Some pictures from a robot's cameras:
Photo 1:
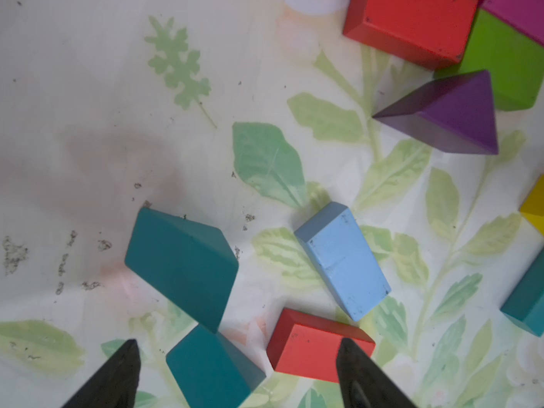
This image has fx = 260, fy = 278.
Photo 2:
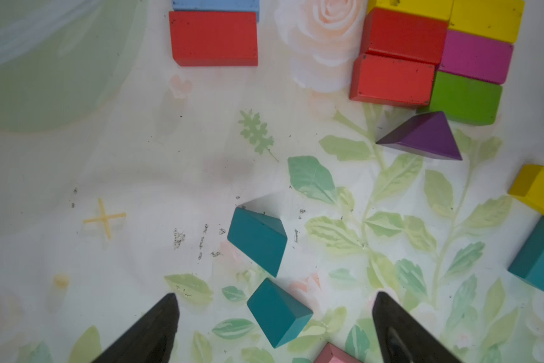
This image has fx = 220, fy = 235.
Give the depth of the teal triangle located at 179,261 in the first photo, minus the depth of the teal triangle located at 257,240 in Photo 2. -5.7 cm.
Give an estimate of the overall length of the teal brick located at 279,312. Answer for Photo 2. 5.1 cm.
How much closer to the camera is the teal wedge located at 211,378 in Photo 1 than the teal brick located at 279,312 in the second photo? 4.9 cm.
